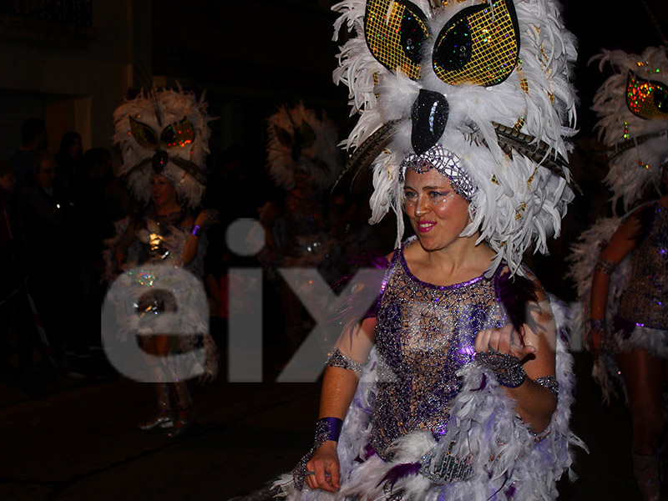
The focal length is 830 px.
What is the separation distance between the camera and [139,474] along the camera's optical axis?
17.8 feet

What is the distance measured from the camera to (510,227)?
272 cm

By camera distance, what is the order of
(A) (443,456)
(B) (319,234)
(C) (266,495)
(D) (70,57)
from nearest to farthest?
(A) (443,456)
(C) (266,495)
(B) (319,234)
(D) (70,57)

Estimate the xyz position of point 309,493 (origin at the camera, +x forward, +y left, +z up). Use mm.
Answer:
(2888, 86, -845)

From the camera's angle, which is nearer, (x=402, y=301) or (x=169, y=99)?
(x=402, y=301)

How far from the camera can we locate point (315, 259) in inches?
356

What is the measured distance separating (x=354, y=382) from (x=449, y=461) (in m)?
0.47

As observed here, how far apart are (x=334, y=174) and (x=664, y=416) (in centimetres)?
547

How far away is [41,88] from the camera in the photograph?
42.7 feet

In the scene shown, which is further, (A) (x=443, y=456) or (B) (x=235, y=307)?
(B) (x=235, y=307)

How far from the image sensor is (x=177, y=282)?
6196 millimetres

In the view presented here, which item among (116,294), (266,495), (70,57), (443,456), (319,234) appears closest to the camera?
(443,456)

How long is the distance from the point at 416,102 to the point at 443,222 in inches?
16.0

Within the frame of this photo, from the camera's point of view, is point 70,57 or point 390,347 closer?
point 390,347

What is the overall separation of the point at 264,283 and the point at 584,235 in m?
5.72

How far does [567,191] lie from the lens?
9.46ft

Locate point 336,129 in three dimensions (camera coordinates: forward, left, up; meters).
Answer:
(9.81, -0.02, 1.44)

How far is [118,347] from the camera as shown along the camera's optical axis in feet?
29.0

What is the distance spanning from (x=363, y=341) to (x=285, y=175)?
666cm

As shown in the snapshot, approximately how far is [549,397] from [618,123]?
9.77 feet

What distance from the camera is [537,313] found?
265 centimetres

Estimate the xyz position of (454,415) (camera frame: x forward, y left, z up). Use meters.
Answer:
(2.59, -0.38, -0.51)

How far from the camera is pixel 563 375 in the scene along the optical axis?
112 inches
